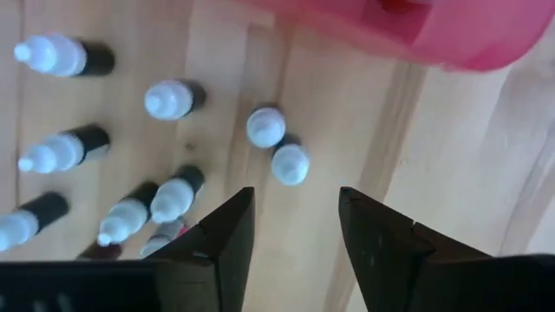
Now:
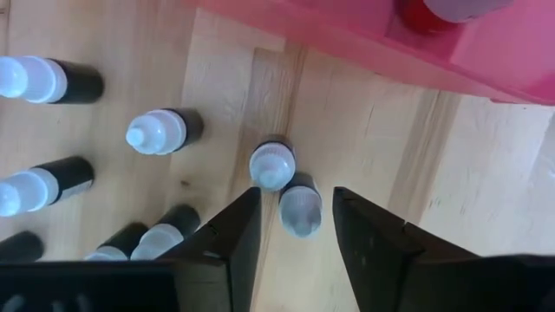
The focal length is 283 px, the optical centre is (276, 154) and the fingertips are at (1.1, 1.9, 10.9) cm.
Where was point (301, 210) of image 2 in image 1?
[291, 162]
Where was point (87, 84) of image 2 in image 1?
[101, 59]
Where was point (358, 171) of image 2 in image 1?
[340, 133]
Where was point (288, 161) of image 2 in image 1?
[279, 124]
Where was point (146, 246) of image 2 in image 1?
[164, 195]
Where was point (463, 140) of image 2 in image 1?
[430, 104]
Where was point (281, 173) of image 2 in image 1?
[273, 134]
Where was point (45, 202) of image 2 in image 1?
[75, 162]
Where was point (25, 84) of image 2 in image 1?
[54, 61]
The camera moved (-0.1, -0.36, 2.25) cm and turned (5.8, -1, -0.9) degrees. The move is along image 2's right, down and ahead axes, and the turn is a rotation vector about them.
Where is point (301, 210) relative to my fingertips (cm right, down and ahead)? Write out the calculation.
Match in image 1: (291, 162)
Lens distortion: small
With the camera's turn undone = (291, 162) rotated by (-5.8, 1, 0.9) degrees = (296, 191)
Shift in y = 191 - 210 = -19 px
Pixels from centre = 191 - 154 = 37 px
Depth = (focal length * move down - pixels from centre * move ahead) / shift = (283 * (-0.36) - 37 * 2.25) / (-19) = (-101.88 - 83.25) / (-19) = -185.13 / (-19) = 9.7 cm
Right of the camera = (x - centre x) * depth / focal length = (301 - 276) * 9.7 / 283 = 0.9 cm
Down from the camera = (y - centre y) * depth / focal length = (210 - 154) * 9.7 / 283 = 1.9 cm
From the fingertips = (right, down, depth) - fingertips = (0.9, 1.9, 9.7) - (1.1, 1.9, 10.9) = (-0.2, 0.0, -1.2) cm
Between the fingers? yes
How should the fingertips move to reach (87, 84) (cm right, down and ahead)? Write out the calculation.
Match in image 1: (101, 59)
Lens distortion: small
With the camera's turn undone = (101, 59) rotated by (-5.8, 1, 0.9) degrees = (114, 88)
Shift in x = 114 - 87 = 27 px
Pixels from centre = 114 - 276 = -162 px
Depth = (focal length * move right - pixels from centre * move ahead) / shift = (283 * (-0.1) - (-162) * 2.25) / 27 = (-28.3 - (-364.5)) / 27 = 336.2 / 27 = 12.5 cm
Right of the camera = (x - centre x) * depth / focal length = (87 - 276) * 12.5 / 283 = -8.3 cm
Down from the camera = (y - centre y) * depth / focal length = (84 - 154) * 12.5 / 283 = -3.1 cm
From the fingertips = (right, down, depth) - fingertips = (-8.3, -3.1, 12.5) - (1.1, 1.9, 10.9) = (-9.4, -5.0, 1.6) cm
Between the fingers? no
